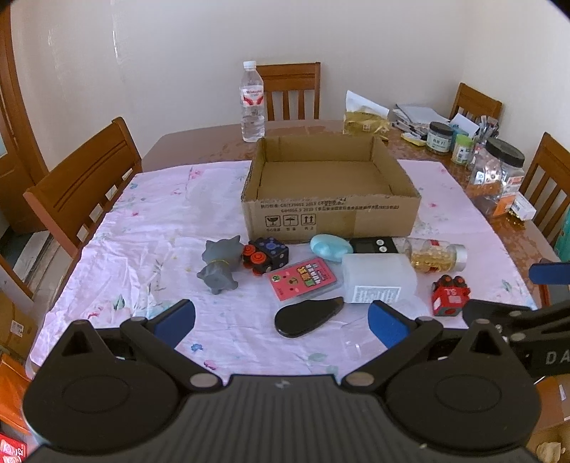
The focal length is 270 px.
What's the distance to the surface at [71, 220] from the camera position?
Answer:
450 mm or so.
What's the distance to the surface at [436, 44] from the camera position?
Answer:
1048 mm or so.
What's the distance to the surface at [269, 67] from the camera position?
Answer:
1161 mm or so.
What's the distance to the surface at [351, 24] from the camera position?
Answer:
1026 mm or so.
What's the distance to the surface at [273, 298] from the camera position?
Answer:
321 mm or so.
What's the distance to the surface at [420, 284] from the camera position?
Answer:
322 mm or so.
